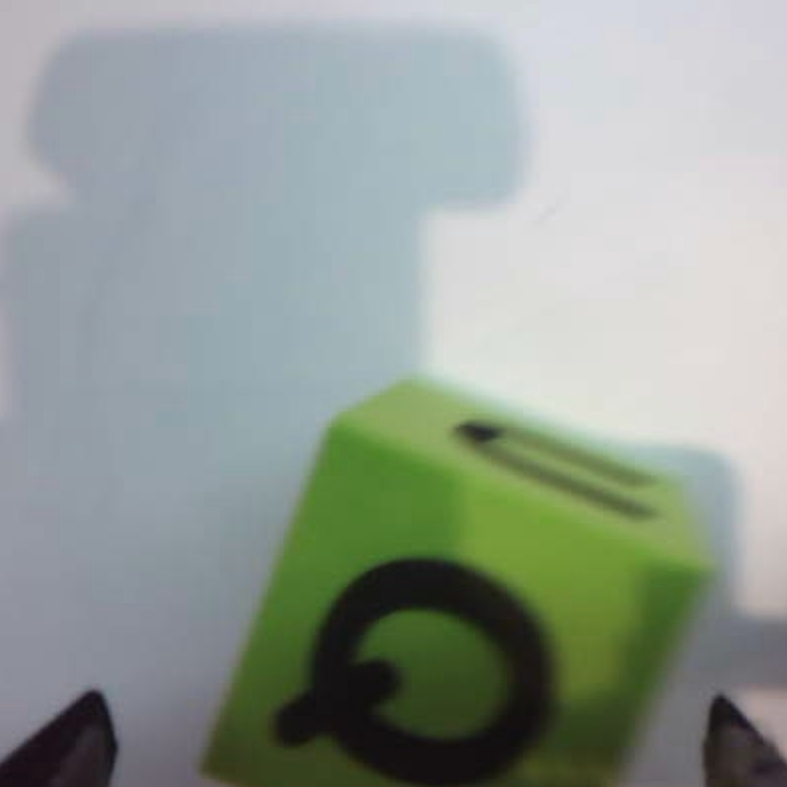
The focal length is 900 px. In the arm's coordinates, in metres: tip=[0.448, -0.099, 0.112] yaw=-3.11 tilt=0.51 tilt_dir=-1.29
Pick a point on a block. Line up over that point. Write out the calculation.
Block: at (486, 582)
Going straight down, the gripper lands at: (440, 665)
Gap right in the image ≈ 0.005 m
Gap up in the image ≈ 0.011 m
Image right, in the arm's axes = (cos(yaw), sin(yaw)) = (cos(-3.11), sin(-3.11)) = (-1.000, -0.032)
Image up, in the arm's axes = (-sin(yaw), cos(yaw)) = (0.032, -1.000)
Move = gap right × image right + gap up × image up = 0.005 × (-1.000, -0.032) + 0.011 × (0.032, -1.000) = (-0.005, -0.011) m
New position = tip + move = (0.448, -0.099) + (-0.005, -0.011) = (0.443, -0.110) m
Distance to move = √((-0.005)² + (-0.011)²) = 0.012 m
Lined up before moving (within 0.02 m)? 0.012 < 0.02, so yes
